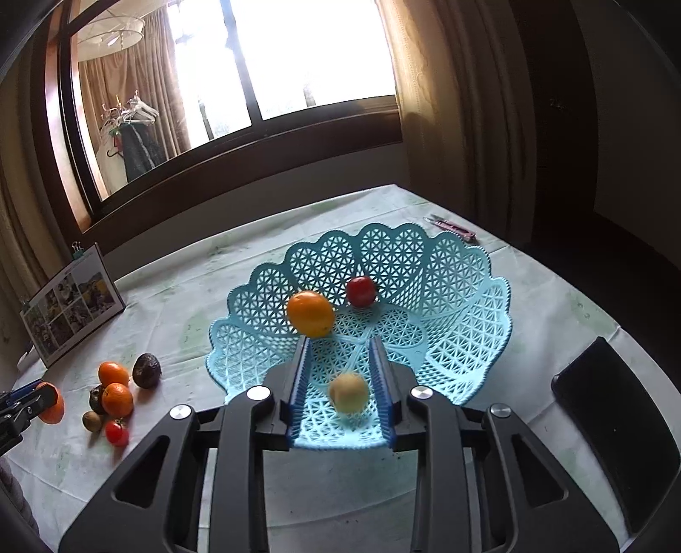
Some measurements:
**Question:** Please verify whether the lens is less than 32cm from the light blue lattice basket seen at (447, 298).
**Answer:** Yes.

**Question:** The yellow-orange fruit seen at (310, 313) is how far from the camera, in cm? Tell me briefly.
**Answer:** Maybe 21.2cm.

**Question:** What's the front-to-back distance from the spot at (402, 402) to the spot at (155, 421), relative to the camera, in cm? Tell me briefly.
**Answer:** Just about 9.9cm.

**Question:** Give me the range from the camera to the small brown kiwi seen at (349, 392). Give it in cm. Answer in a sentence.
**Answer:** I'd estimate 14.1cm.

**Question:** how far away is the yellow-orange fruit seen at (310, 313) from the light blue lattice basket seen at (447, 298)
Give it in cm. Tell me briefly.
**Answer:** Best guess: 11.4cm.

**Question:** Between the small brown kiwi seen at (349, 392) and the red tomato seen at (361, 290), what's the distance, in cm? Answer in a sentence.
**Answer:** The distance is about 10.8cm.

